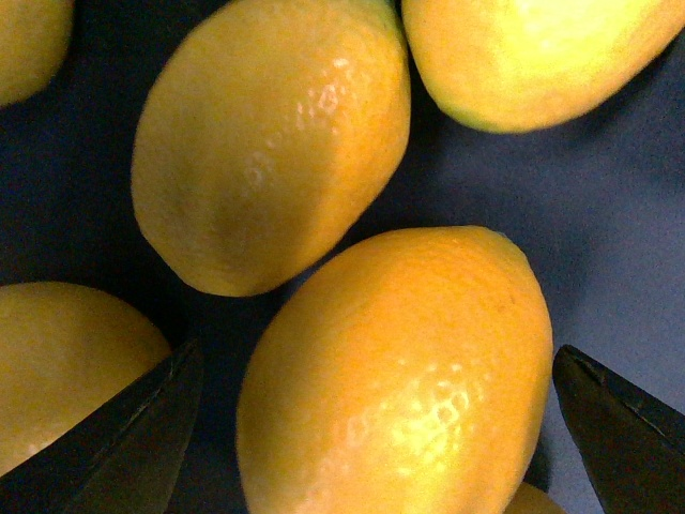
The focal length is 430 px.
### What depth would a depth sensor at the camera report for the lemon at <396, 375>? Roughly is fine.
Relative to the camera, the lemon at <396, 375> sits at a depth of 72 mm.

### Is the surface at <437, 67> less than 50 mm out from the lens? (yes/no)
No

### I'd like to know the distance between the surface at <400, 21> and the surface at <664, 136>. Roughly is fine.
A string stretched from the surface at <400, 21> to the surface at <664, 136> would measure 72 mm.

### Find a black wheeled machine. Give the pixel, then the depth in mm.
I don't see any black wheeled machine in this image.

